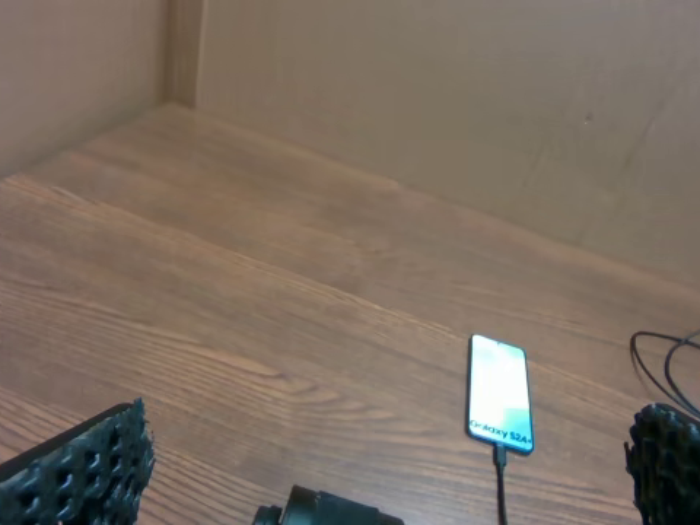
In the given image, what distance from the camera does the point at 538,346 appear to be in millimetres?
642

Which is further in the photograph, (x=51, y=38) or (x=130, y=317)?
(x=51, y=38)

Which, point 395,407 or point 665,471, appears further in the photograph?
point 395,407

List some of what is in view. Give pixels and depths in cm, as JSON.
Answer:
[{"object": "phone", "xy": [498, 391], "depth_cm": 54.8}, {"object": "brown cardboard wall", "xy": [492, 102], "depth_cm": 82.2}]

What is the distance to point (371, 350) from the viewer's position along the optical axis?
56.5cm

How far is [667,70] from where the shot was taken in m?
0.73

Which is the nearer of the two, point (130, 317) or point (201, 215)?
point (130, 317)

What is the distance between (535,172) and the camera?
0.86 metres

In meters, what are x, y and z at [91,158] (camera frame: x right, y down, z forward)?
(-0.396, -0.160, 0.747)

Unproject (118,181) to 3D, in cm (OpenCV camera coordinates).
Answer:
(-33.9, -11.9, 71.5)

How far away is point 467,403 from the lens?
535mm

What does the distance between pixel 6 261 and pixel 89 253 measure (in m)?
0.08

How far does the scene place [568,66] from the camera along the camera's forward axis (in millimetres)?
762

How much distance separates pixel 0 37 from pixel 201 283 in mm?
402

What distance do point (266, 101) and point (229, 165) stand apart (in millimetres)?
182

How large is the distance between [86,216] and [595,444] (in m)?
0.69

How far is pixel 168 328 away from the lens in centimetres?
52.3

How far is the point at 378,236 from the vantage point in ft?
2.51
